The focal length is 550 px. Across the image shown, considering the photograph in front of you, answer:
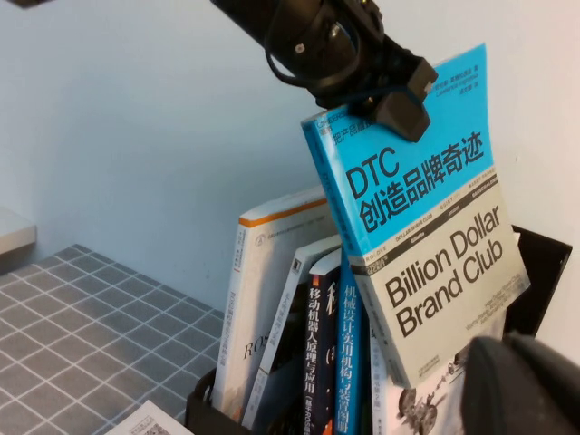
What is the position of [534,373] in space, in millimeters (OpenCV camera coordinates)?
(43, 25, 97)

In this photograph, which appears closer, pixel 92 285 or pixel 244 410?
pixel 244 410

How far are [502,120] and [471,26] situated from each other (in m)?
0.10

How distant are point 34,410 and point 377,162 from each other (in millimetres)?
448

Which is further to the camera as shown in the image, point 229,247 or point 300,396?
point 229,247

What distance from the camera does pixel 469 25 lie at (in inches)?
21.54

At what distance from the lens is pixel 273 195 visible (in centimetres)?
72.9

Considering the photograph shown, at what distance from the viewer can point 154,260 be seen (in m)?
0.86

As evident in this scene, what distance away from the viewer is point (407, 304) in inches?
17.08

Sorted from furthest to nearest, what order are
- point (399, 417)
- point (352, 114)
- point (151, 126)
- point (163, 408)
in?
point (151, 126), point (163, 408), point (399, 417), point (352, 114)

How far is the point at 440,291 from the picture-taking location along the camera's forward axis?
1.501 feet

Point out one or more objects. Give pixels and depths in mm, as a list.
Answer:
- stand (536, 263): 571 mm
- book (425, 246): 440 mm

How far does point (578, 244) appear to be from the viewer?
56.6cm

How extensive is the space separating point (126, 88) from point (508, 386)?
0.77 metres

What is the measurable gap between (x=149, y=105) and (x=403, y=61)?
0.50 meters

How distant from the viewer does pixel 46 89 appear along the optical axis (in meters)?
0.85

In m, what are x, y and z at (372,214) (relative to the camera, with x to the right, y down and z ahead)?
(0.061, -0.011, 0.400)

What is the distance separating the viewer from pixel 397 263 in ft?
1.39
